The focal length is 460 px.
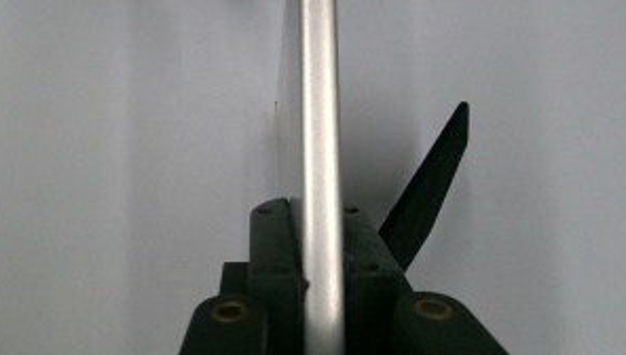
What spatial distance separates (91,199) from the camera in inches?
9.23

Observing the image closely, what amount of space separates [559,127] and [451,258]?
0.090 m

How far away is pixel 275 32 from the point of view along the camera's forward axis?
0.253 metres

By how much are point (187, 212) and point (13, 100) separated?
11.5 cm

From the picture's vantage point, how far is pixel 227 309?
7.4cm

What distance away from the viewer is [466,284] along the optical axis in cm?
24.3

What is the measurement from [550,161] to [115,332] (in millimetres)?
245

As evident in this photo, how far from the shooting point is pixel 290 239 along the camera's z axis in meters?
0.093

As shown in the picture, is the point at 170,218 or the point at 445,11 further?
the point at 445,11

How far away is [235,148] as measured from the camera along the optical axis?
24.3 centimetres

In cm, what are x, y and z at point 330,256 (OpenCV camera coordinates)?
(0.3, 1.4, 7.9)

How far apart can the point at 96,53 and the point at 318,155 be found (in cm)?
21.1

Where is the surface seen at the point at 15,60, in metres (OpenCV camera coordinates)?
(-0.164, -0.065, 0.241)

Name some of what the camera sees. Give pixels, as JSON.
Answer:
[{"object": "black back leg", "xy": [434, 187]}]

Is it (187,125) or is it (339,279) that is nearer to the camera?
(339,279)

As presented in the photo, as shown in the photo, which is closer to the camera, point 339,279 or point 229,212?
point 339,279

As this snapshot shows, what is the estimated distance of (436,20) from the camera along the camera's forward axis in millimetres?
260

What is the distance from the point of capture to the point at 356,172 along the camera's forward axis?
246mm
